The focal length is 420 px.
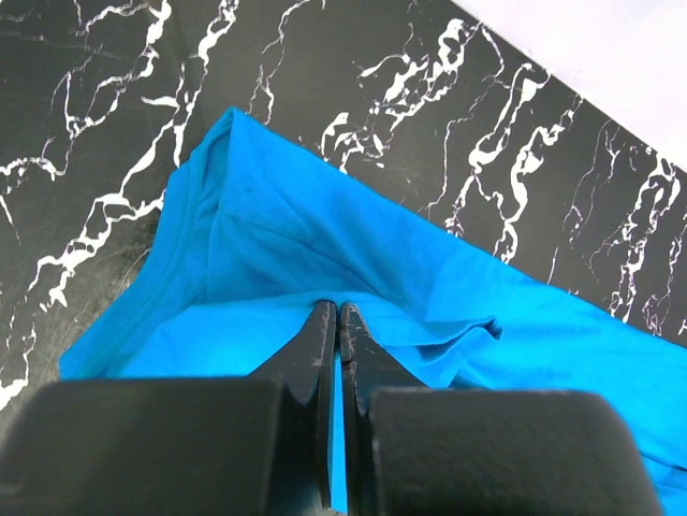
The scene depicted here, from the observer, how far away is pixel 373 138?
1.039 ft

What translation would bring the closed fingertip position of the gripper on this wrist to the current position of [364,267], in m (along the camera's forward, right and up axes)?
(0.157, 0.016, 0.015)

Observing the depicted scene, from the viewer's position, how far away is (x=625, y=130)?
0.375 metres

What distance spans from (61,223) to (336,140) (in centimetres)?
19.3

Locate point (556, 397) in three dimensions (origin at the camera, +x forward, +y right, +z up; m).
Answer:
(0.034, 0.017, -0.011)

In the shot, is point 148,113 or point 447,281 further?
point 447,281

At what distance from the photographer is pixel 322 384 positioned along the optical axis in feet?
0.264

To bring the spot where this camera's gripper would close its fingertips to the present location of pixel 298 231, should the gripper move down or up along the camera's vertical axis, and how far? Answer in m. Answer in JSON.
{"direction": "up", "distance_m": 0.040}

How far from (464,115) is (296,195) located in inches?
6.05

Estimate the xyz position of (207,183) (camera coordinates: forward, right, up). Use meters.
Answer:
(0.279, -0.092, 0.052)

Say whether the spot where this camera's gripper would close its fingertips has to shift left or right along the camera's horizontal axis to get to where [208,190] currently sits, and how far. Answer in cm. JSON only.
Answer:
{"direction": "left", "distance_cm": 8.9}

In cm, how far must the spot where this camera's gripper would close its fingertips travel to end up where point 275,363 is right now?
6.0

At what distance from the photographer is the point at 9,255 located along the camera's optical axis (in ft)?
0.855

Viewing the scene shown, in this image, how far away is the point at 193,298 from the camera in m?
0.283

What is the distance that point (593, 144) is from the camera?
365 mm

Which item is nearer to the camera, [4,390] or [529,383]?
[4,390]

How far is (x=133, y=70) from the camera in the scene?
0.277 metres

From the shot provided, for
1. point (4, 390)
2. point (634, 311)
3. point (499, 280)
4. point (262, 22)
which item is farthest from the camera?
point (634, 311)

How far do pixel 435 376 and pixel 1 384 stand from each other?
10.88 inches

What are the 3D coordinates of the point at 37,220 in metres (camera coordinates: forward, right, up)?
(0.264, -0.197, 0.026)

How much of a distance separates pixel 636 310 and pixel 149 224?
1.361 ft

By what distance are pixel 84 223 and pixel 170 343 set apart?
0.096m

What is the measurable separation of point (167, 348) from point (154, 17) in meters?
0.222

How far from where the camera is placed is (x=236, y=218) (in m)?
0.279

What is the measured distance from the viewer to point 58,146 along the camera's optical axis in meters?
0.267

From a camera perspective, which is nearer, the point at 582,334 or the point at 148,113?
the point at 148,113

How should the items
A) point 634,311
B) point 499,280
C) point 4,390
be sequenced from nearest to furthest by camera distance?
point 4,390, point 499,280, point 634,311
